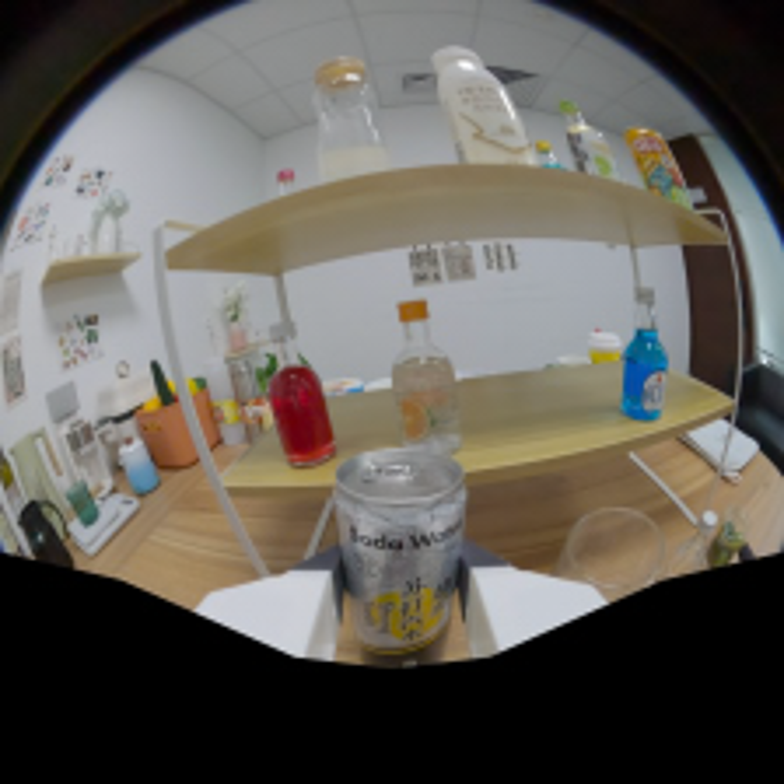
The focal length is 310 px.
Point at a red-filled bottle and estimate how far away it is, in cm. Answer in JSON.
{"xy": [299, 400], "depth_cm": 18.9}
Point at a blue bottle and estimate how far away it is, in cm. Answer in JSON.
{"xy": [645, 362], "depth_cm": 16.0}
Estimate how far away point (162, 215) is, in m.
0.79
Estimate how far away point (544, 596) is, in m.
0.07
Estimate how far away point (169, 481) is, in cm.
51.7
